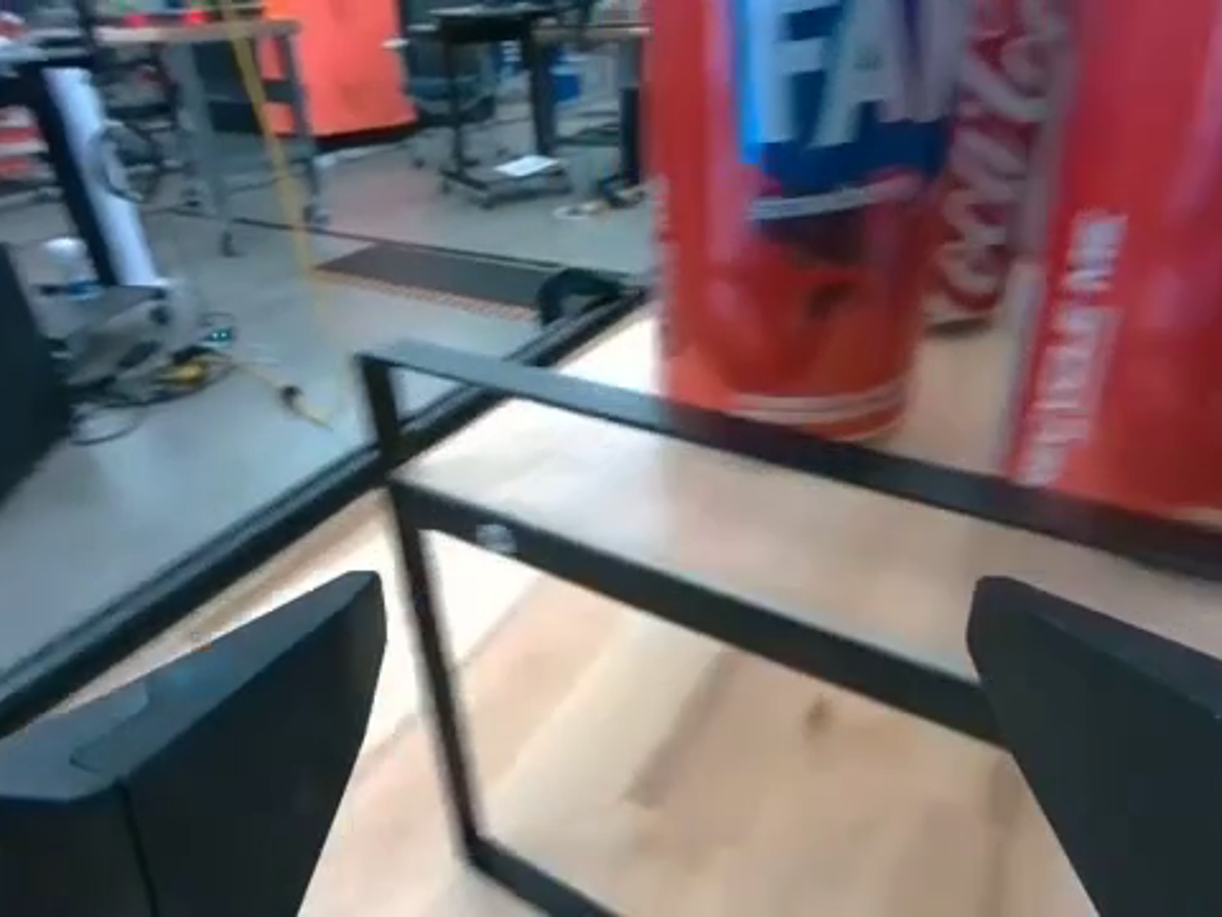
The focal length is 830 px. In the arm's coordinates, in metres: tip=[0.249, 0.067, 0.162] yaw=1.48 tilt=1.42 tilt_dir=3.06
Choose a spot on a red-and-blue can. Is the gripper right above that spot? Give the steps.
Red-and-blue can: pixel (790, 205)
Spot straight below the gripper: below the image
Gap right in the image ≈ 0.025 m
Gap up in the image ≈ 0.075 m
Image right, in the arm's axes = (cos(yaw), sin(yaw)) = (cos(1.48), sin(1.48)) = (0.091, 0.996)
Image up, in the arm's axes = (-sin(yaw), cos(yaw)) = (-0.996, 0.091)
Move = gap right · image right + gap up · image up = 0.025 · (0.091, 0.996) + 0.075 · (-0.996, 0.091) = (-0.072, 0.032) m
New position = tip + move = (0.249, 0.067) + (-0.072, 0.032) = (0.177, 0.099) m
Length of the move = √((-0.072)² + 0.032²) = 0.079 m
Lined up (within 0.02 m)? 0.079 ≥ 0.02, so no
